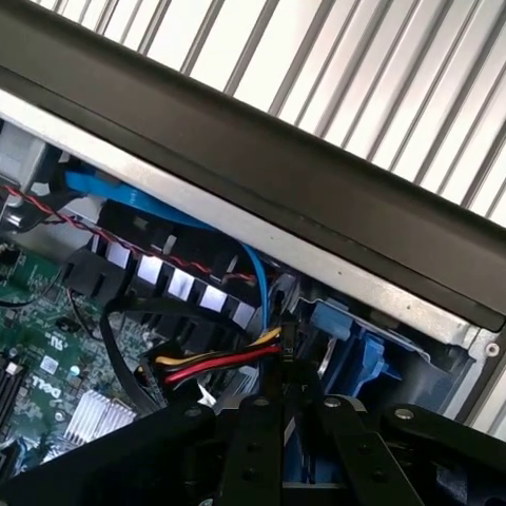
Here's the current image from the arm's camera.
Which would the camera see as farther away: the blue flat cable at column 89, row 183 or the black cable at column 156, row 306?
The black cable

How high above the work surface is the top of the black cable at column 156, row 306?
About 10.7 cm

